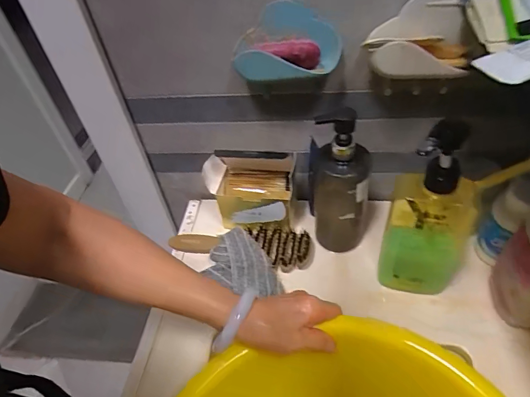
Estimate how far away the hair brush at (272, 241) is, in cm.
54.8
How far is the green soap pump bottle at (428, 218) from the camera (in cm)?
42.0
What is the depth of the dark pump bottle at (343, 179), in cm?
46.4
